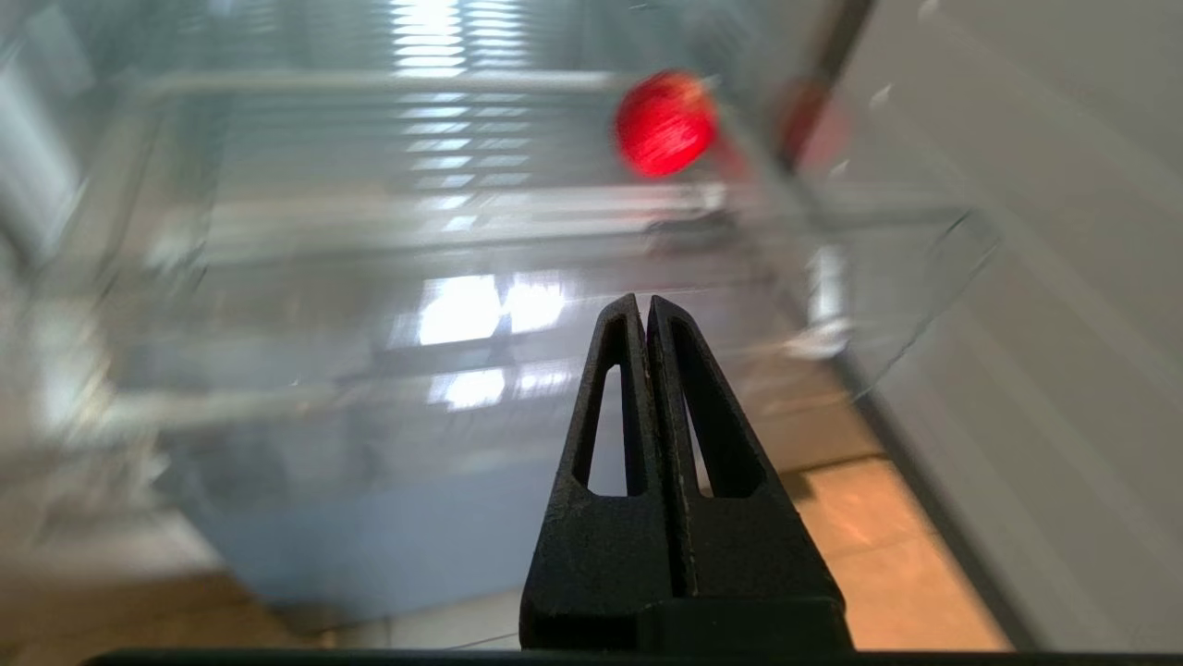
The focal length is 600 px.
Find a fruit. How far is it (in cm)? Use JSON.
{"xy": [666, 122], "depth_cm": 44.9}
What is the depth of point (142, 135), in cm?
42.0
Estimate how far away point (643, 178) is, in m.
0.515
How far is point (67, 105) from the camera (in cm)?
37.6
